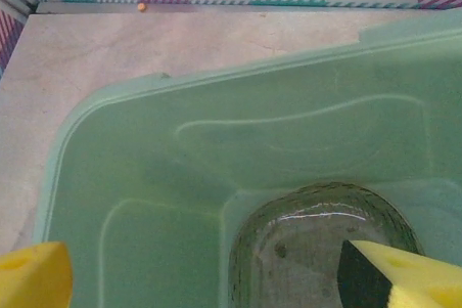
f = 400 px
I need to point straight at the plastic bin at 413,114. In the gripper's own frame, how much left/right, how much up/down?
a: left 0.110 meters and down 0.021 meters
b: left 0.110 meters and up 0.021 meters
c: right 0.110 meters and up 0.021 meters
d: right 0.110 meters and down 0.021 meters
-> d
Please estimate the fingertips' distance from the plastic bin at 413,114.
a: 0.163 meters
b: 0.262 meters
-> a
